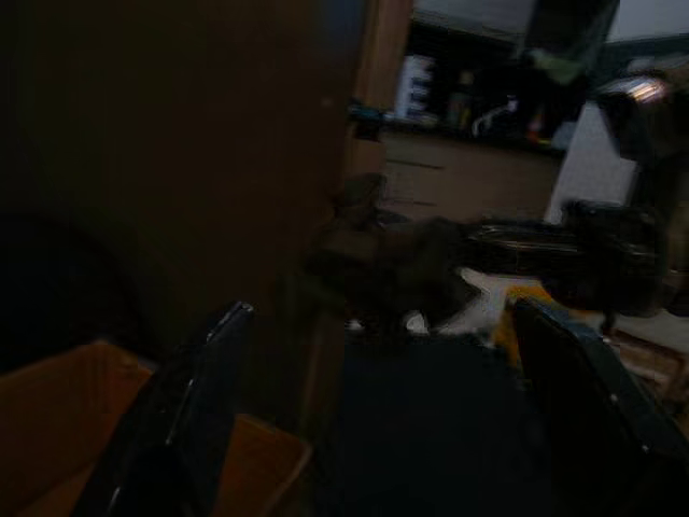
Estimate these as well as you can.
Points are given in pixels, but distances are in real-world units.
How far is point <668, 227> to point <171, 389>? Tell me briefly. Around 23.0 cm.
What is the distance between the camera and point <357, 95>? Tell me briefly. Looks like 62.6 cm.
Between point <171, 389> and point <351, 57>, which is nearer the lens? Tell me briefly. That would be point <171, 389>.
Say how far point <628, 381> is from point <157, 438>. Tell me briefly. roughly 7.8 cm
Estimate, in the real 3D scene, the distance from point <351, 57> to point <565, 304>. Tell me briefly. Close to 49.4 cm.
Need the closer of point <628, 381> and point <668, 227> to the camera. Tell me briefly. That's point <628, 381>.
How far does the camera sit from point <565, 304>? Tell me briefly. Point <565, 304> sits about 22.1 cm away.
